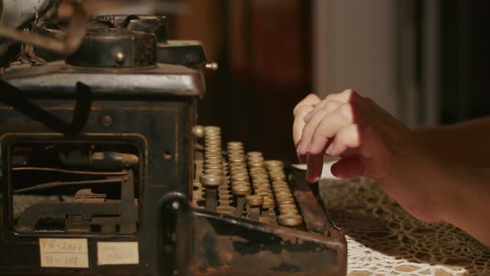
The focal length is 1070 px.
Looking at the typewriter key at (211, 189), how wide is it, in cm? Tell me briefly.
1.2 centimetres wide.

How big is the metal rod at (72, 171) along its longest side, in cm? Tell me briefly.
Probably 8.6 centimetres.

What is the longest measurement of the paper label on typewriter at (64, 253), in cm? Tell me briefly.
I'd guess 3.5 centimetres.

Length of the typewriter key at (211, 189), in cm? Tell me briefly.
It's 2.7 centimetres long.

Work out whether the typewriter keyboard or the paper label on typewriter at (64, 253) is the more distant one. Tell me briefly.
It would be the typewriter keyboard.

